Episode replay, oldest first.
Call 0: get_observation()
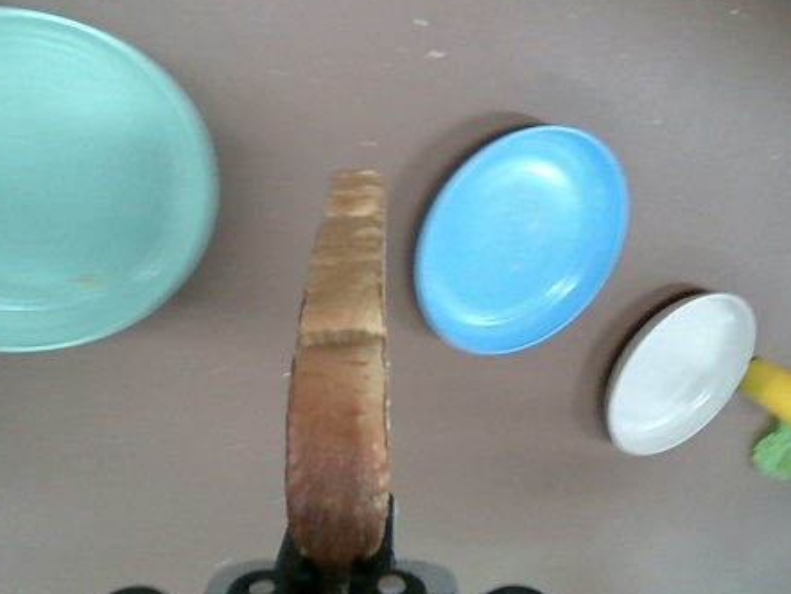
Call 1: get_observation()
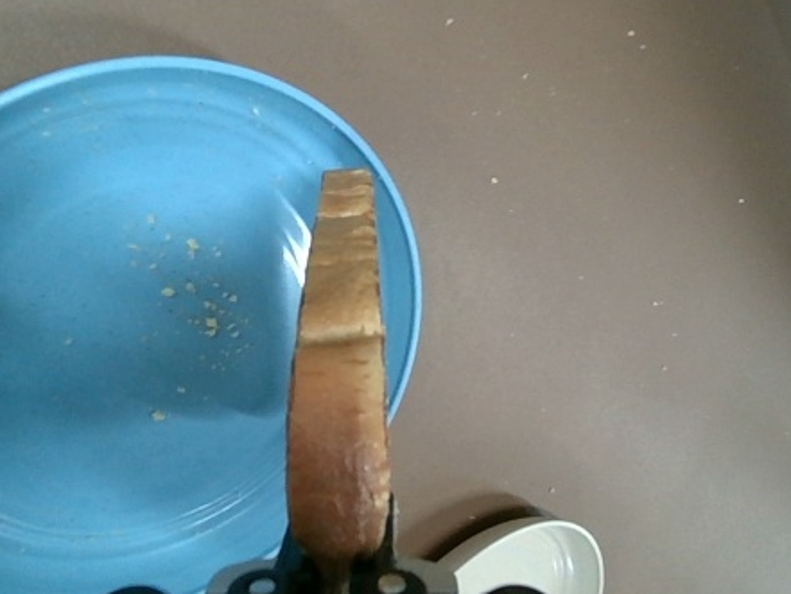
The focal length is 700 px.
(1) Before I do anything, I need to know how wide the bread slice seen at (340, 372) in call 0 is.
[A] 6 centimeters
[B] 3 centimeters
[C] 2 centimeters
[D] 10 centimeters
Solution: [C] 2 centimeters
